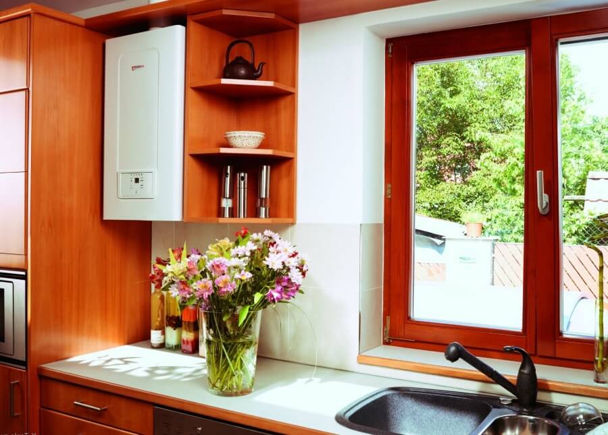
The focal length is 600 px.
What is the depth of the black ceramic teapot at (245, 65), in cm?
220.7
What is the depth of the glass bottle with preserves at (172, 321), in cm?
244.5
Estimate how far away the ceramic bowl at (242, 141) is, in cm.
218.8
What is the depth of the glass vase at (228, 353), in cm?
187.1
